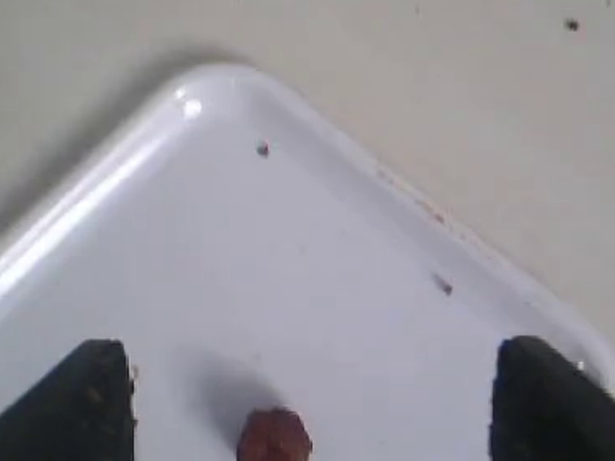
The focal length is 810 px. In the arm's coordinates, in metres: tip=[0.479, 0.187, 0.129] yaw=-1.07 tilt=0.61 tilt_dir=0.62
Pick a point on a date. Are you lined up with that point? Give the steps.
Date: at (275, 448)
Where the gripper would land if it went straight down: (340, 387)
Error right in the image ≈ -0.020 m
Error up in the image ≈ -0.018 m
Image right, in the arm's axes = (cos(yaw), sin(yaw)) = (cos(-1.07), sin(-1.07)) = (0.480, -0.877)
Image up, in the arm's axes = (-sin(yaw), cos(yaw)) = (0.877, 0.480)
Move = error right × image right + error up × image up = -0.020 × (0.480, -0.877) + (-0.018) × (0.877, 0.480) = (-0.025, 0.009) m
Goal = tip + move = (0.479, 0.187) + (-0.025, 0.009) = (0.454, 0.196) m
Distance to move = √((-0.025)² + 0.009²) = 0.027 m
Lined up (within 0.02 m)? 0.027 ≥ 0.02, so no
